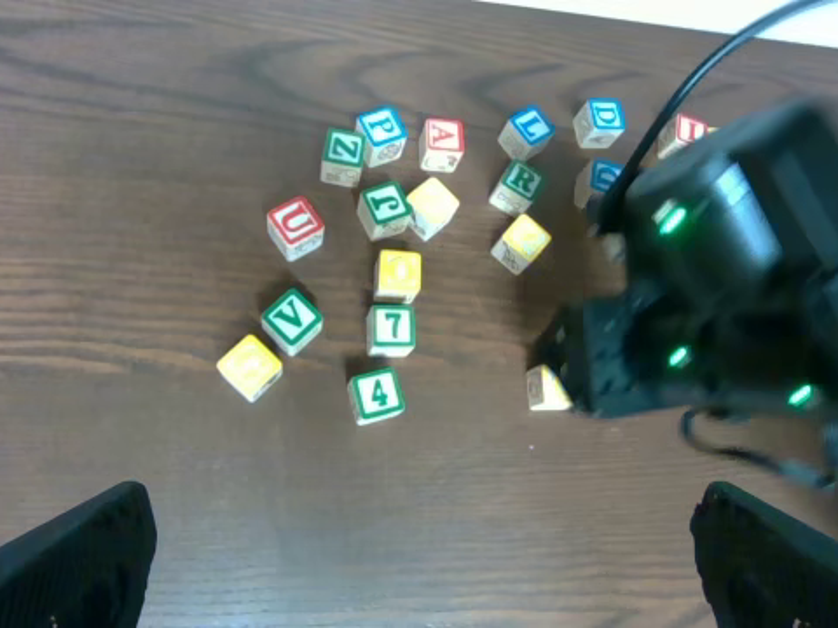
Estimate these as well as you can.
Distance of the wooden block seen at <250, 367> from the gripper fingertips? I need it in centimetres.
28.8 cm

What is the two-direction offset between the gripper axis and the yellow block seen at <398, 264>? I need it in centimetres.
left 1.5 cm, then down 7.4 cm

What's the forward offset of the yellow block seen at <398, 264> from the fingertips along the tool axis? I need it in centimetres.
30.9 cm

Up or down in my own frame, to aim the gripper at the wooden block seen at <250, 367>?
down

